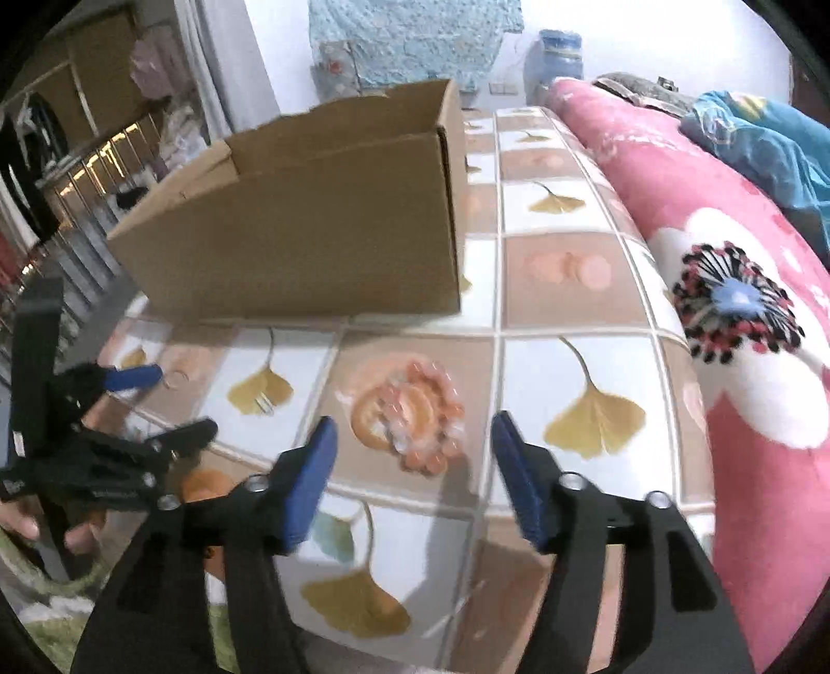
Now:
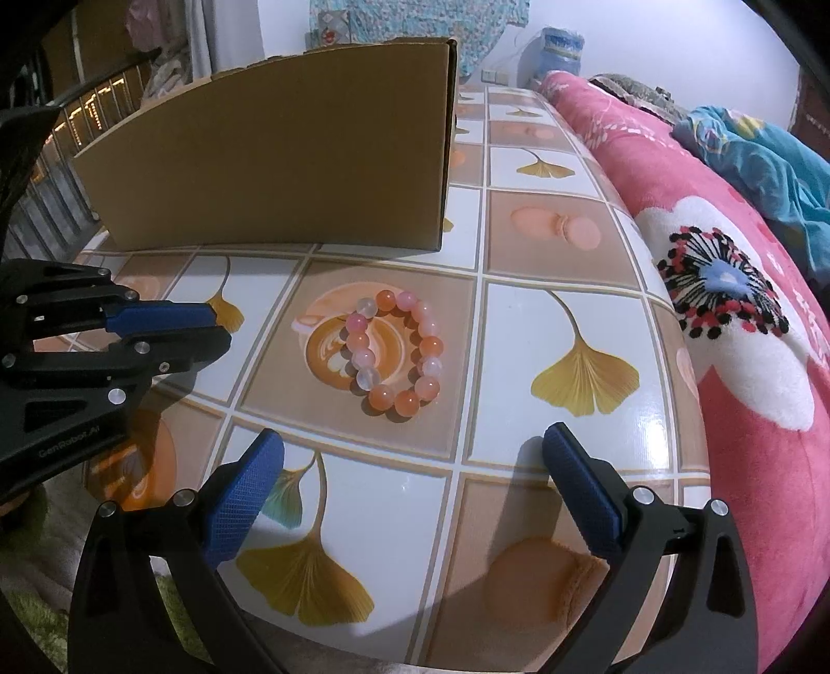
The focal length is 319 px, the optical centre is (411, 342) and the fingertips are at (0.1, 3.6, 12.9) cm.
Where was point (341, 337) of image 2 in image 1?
[378, 405]
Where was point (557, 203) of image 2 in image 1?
[569, 242]
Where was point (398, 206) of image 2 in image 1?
[419, 280]
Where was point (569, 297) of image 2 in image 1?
[581, 343]
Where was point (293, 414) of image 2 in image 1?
[343, 473]
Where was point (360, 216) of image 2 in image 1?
[386, 291]
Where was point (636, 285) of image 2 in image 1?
[646, 323]
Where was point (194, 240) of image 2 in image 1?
[237, 311]
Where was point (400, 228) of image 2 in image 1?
[421, 297]
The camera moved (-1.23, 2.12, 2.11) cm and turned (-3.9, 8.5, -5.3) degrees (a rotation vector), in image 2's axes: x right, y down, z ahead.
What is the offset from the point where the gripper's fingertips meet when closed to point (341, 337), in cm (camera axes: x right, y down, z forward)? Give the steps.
Match in image 1: (378, 405)
Lens distortion: small
With the camera's turn undone = (378, 405) rotated by (3.9, -8.5, 5.3) degrees = (325, 379)
Parallax in y = 379 − 337 = 42 px
Pixels from centre = 379 − 342 = 37 px
Depth = (focal length × move down − pixels from centre × move ahead) ÷ parallax = (319 × 2.12 − 37 × 2.11) ÷ 42 = (676.28 − 78.07) ÷ 42 = 598.21 ÷ 42 = 14.2 cm
Right of the camera = (x − centre x) × depth ÷ focal length = (341 − 411) × 14.2 ÷ 319 = -3.1 cm
Down from the camera = (y − centre y) × depth ÷ focal length = (337 − 342) × 14.2 ÷ 319 = -0.2 cm
Offset = (right, down, depth) − fingertips = (-3.1, -0.2, 14.2) − (0.1, 3.6, 12.9) = (-3.2, -3.8, 1.3) cm
Between the fingers? no
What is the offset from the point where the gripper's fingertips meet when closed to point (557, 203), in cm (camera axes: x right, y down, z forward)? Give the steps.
Match in image 1: (569, 242)
Lens distortion: too large to triangulate
Depth ≈ 19.2 cm
Right of the camera ≈ 10.3 cm
Down from the camera ≈ -9.8 cm
Offset = (right, down, depth) − fingertips = (10.3, -9.8, 19.2) − (0.1, 3.6, 12.9) = (10.2, -13.4, 6.3) cm
Between the fingers? no
